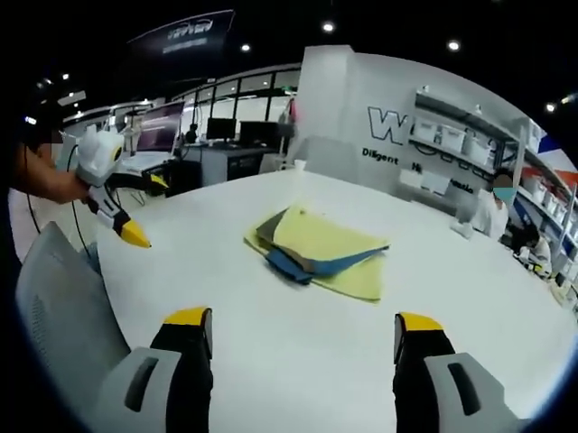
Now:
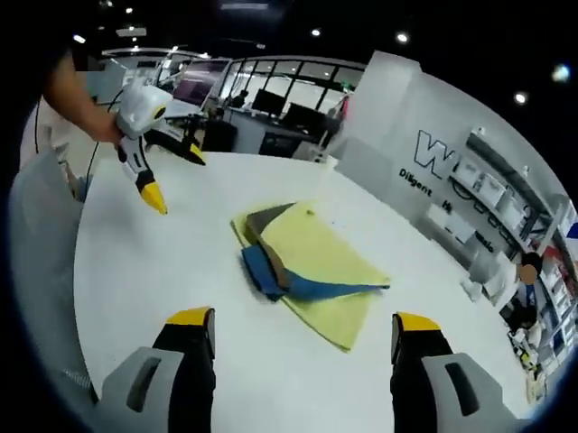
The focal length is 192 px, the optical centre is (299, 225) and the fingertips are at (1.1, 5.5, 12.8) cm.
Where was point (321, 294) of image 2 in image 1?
[339, 267]
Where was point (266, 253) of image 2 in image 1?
[285, 252]
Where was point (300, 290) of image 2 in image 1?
[323, 269]
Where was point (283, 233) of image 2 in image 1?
[289, 234]
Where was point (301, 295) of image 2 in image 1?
[325, 273]
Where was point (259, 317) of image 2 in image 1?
[297, 300]
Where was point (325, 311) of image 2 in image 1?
[348, 279]
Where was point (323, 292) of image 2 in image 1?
[341, 265]
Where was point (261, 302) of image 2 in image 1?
[296, 288]
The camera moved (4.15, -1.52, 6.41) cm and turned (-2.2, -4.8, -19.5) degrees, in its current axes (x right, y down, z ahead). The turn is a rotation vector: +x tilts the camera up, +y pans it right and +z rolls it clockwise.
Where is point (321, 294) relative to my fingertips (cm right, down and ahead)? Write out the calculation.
In image 1: (339, 267)
Lens distortion: too large to triangulate
Estimated depth ~ 27.5 cm
Right of the camera ~ 3.2 cm
Down from the camera ~ 10.4 cm
From the fingertips = (right, down, depth) - fingertips = (3.2, 10.4, 27.5) - (1.1, 5.5, 12.8) = (2.1, 4.9, 14.7) cm
Between the fingers? no
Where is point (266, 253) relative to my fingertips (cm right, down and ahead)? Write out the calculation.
In image 1: (285, 252)
Lens distortion: small
With the camera's turn undone = (285, 252) rotated by (2.2, 4.8, 19.5) degrees = (294, 241)
Disparity in x = 294 - 266 = 28 px
Pixels from centre = 294 - 299 = -5 px
Depth = (focal length * move right - pixels from centre * move ahead) / disparity = (192 * 4.15 - (-5) * 6.41) / 28 = (796.8 - (-32.05)) / 28 = 828.85 / 28 = 29.6 cm
Right of the camera ~ -5.2 cm
Down from the camera ~ 4.5 cm
From the fingertips = (right, down, depth) - fingertips = (-5.2, 4.5, 29.6) - (1.1, 5.5, 12.8) = (-6.3, -1.0, 16.8) cm
Between the fingers? no
